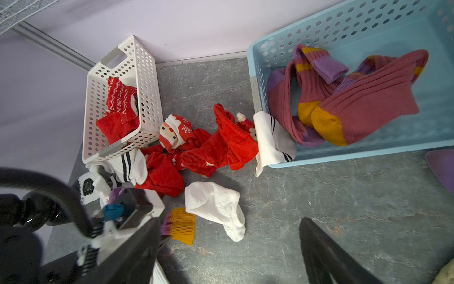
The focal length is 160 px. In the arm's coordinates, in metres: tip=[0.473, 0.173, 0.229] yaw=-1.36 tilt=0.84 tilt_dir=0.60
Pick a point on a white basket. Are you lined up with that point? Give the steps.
White basket: at (136, 70)
Spot straight below the gripper: (274, 203)
Error right in the picture ~ -0.308 m
Error up in the picture ~ 0.289 m
Picture right, in the arm's axes = (cos(yaw), sin(yaw)) = (cos(-1.36), sin(-1.36)) = (0.209, -0.978)
Picture up, in the arm's axes = (-sin(yaw), cos(yaw)) = (0.978, 0.209)
Move = error right * picture right + error up * picture up = -0.308 * (0.209, -0.978) + 0.289 * (0.978, 0.209) = (0.218, 0.362) m
Goal = tip + move = (0.473, 0.173) + (0.218, 0.362) = (0.691, 0.535) m
Distance to move = sqrt(0.218**2 + 0.362**2) = 0.423 m
Lined up (within 0.02 m)? 0.423 >= 0.02, so no
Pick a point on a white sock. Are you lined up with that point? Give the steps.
White sock: at (210, 200)
Spot straight below the gripper: (274, 203)
Error right in the picture ~ -0.111 m
Error up in the picture ~ 0.003 m
Picture right, in the arm's axes = (cos(yaw), sin(yaw)) = (cos(-1.36), sin(-1.36)) = (0.209, -0.978)
Picture up, in the arm's axes = (-sin(yaw), cos(yaw)) = (0.978, 0.209)
Move = error right * picture right + error up * picture up = -0.111 * (0.209, -0.978) + 0.003 * (0.978, 0.209) = (-0.020, 0.109) m
Goal = tip + move = (0.473, 0.173) + (-0.020, 0.109) = (0.453, 0.282) m
Distance to move = sqrt((-0.020)**2 + 0.109**2) = 0.111 m
Lined up (within 0.02 m)? 0.111 >= 0.02, so no
